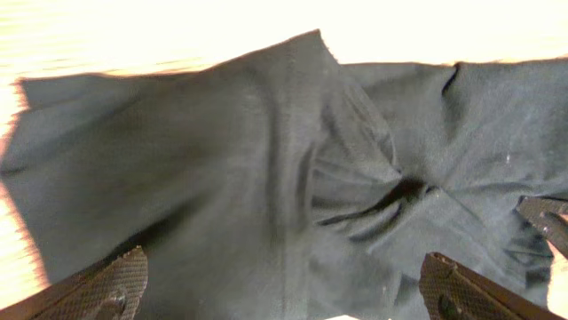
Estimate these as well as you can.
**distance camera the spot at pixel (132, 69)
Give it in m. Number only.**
0.177

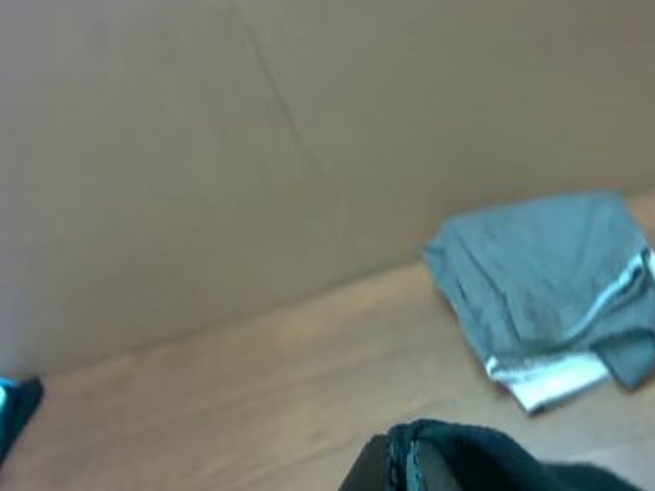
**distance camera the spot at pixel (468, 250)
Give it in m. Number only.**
0.699

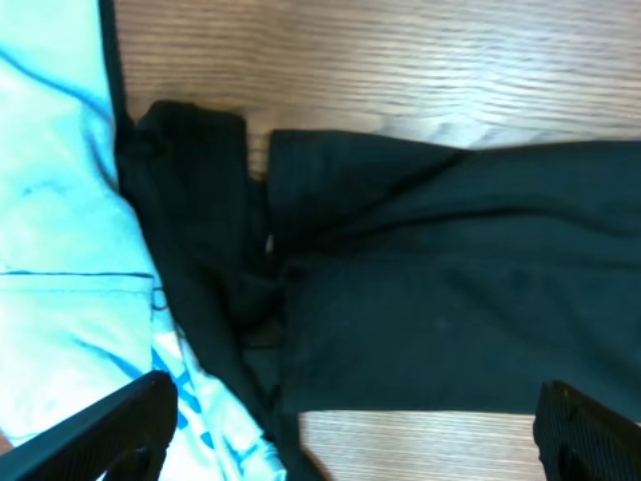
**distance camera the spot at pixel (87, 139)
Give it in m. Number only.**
0.247

